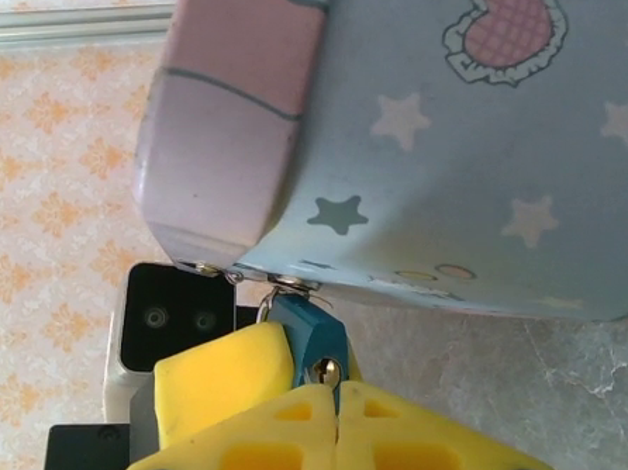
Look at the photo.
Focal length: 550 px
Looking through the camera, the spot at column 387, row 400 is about 8 centimeters away.
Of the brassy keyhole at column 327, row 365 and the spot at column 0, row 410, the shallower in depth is the brassy keyhole at column 327, row 365.
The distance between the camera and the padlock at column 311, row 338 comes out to 12 centimeters.
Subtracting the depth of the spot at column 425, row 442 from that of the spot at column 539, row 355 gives 12 centimeters.
